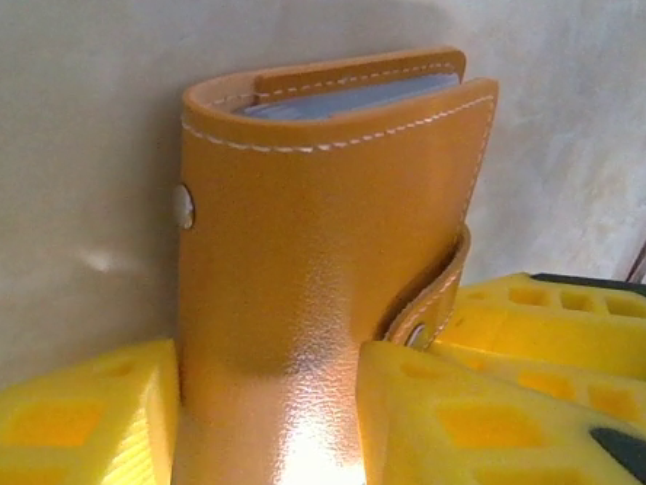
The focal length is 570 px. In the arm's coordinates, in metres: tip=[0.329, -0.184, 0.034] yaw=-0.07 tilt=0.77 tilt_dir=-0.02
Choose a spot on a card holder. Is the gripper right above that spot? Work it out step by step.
Card holder: pixel (323, 245)
Where the gripper would land: (268, 368)
Gap right in the image ~ 0.005 m
Gap up in the image ~ 0.024 m
Image right, in the arm's axes = (cos(yaw), sin(yaw)) = (cos(-0.07), sin(-0.07)) = (0.998, -0.070)
Image up, in the arm's axes = (-sin(yaw), cos(yaw)) = (0.070, 0.998)
Move = gap right * image right + gap up * image up = 0.005 * (0.998, -0.070) + 0.024 * (0.070, 0.998) = (0.007, 0.024) m
New position = tip + move = (0.329, -0.184) + (0.007, 0.024) = (0.336, -0.160) m
Length of the move = sqrt(0.007**2 + 0.024**2) = 0.025 m
Lined up (within 0.02 m)? 0.025 >= 0.02, so no
